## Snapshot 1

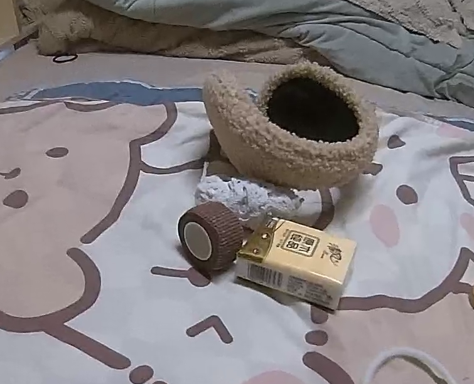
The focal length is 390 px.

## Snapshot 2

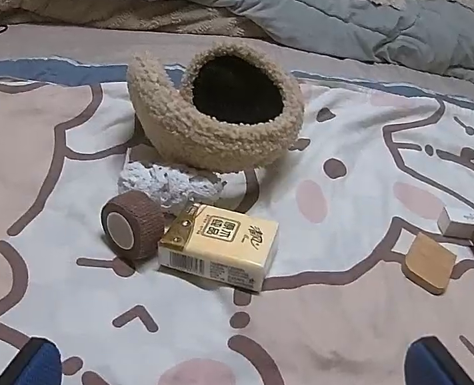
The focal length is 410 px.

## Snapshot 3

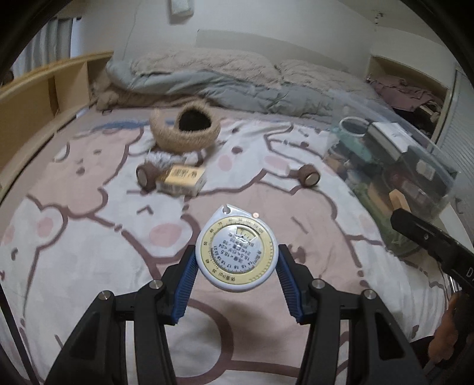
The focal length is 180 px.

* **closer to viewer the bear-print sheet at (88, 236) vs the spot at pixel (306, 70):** The bear-print sheet at (88, 236).
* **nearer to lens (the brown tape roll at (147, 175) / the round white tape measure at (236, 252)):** The round white tape measure.
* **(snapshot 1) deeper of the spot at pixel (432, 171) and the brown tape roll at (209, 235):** The spot at pixel (432, 171).
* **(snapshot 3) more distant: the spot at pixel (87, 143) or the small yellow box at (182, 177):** The spot at pixel (87, 143).
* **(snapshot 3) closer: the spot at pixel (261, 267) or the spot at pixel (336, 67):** The spot at pixel (261, 267).
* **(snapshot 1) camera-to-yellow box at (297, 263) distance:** 10 in.
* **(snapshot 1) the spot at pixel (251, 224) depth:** 12 in.
